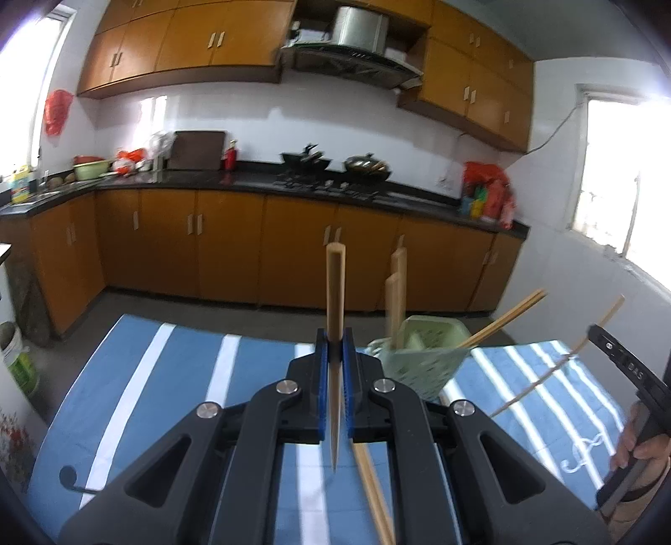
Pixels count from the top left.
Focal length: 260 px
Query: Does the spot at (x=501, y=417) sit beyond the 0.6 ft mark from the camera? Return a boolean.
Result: true
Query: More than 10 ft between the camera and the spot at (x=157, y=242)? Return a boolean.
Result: false
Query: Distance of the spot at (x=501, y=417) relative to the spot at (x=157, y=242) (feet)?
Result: Straight line: 5.4 ft.
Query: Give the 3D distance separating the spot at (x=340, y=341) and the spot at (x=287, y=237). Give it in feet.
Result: Roughly 4.2 ft.
